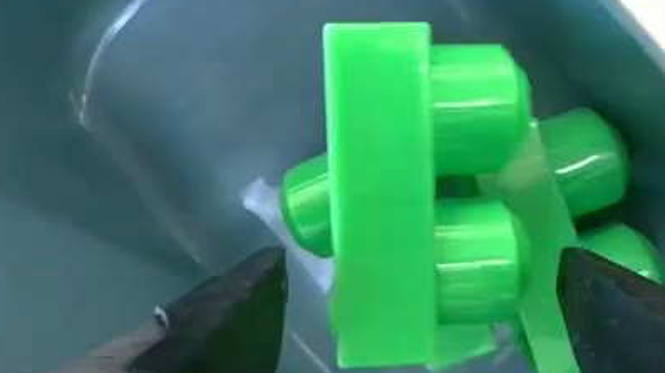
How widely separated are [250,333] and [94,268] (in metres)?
0.08

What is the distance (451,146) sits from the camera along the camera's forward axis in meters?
0.10

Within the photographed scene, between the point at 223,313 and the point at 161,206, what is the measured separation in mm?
110

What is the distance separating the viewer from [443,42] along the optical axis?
0.15m

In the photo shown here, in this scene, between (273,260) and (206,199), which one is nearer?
(273,260)

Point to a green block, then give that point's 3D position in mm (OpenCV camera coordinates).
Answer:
[381, 193], at (9, 1, 99)

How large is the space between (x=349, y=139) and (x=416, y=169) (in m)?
0.01

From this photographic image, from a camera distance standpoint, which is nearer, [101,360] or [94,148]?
[101,360]

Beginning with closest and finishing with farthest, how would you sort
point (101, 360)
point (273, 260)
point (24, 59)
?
point (101, 360) → point (273, 260) → point (24, 59)

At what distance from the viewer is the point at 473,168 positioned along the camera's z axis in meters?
0.11

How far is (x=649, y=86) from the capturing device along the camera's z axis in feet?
0.35

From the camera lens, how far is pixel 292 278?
17.3 centimetres

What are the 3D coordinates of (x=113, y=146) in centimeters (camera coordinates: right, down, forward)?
(-6.9, -1.3, 17.8)

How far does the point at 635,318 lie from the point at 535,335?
51 mm

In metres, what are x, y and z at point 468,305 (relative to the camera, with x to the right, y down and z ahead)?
(0.027, 0.024, 0.106)

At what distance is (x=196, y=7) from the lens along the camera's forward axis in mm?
169

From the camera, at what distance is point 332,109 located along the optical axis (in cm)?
9.9

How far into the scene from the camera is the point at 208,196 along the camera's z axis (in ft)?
0.57
